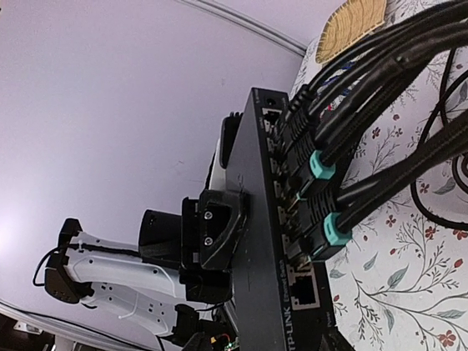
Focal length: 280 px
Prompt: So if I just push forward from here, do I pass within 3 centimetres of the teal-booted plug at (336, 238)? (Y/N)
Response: N

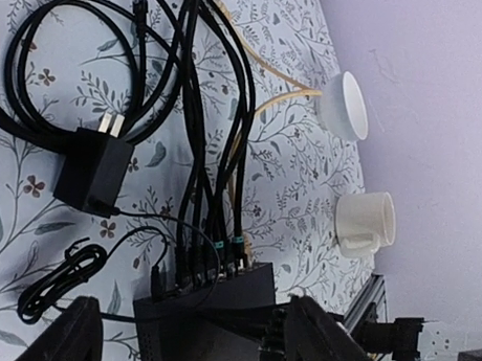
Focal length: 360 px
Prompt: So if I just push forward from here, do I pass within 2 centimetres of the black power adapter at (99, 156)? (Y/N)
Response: N

